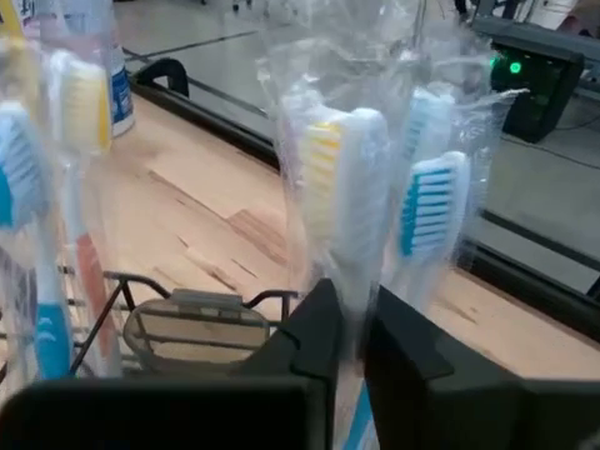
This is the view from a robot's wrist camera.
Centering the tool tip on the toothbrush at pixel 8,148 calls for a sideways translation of 0.08 m left.
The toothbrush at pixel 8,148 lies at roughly 0.09 m from the camera.
